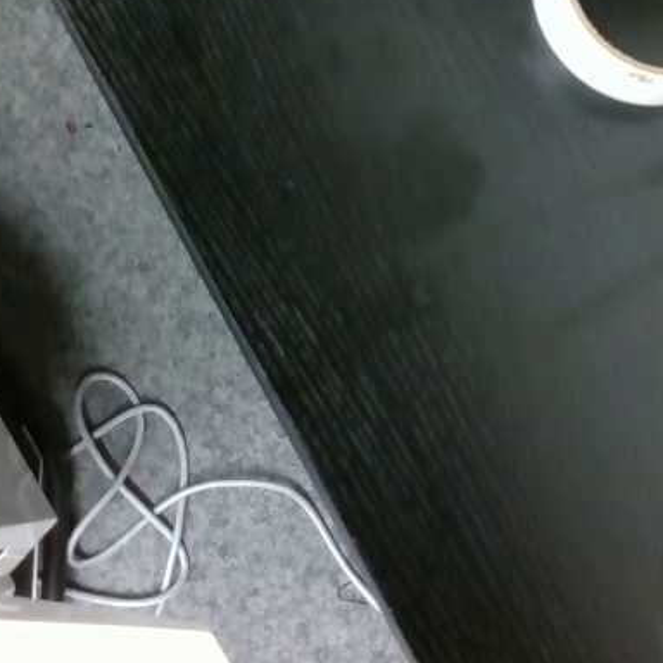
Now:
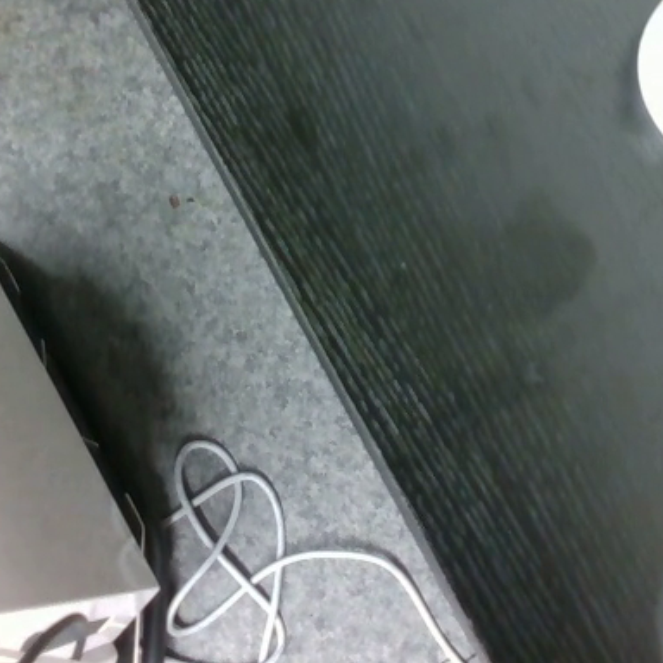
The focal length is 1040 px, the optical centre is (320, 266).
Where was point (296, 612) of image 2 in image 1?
[199, 540]
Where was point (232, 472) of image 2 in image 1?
[134, 403]
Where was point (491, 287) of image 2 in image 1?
[380, 207]
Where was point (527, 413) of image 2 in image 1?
[414, 334]
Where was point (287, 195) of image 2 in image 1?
[169, 110]
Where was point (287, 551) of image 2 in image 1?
[190, 481]
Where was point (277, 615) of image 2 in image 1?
[180, 544]
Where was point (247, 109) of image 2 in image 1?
[126, 17]
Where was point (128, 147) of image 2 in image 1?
[21, 69]
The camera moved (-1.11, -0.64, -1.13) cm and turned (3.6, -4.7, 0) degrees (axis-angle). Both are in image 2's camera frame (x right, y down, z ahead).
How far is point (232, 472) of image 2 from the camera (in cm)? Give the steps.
In image 1: (134, 403)
Lens distortion: small
With the camera's turn undone = (134, 403) rotated by (-3.6, 4.7, 0) degrees = (220, 468)
Parallax in x = 220 - 232 = -12 px
Pixels from centre = 220 - 320 = -100 px
Depth = (focal length * move right - pixels from centre * move ahead) / parallax = (1040 * (-1.11) - (-100) * (-1.13)) / (-12) = (-1154.4 - 113) / (-12) = -1267.4 / (-12) = 105.6 cm
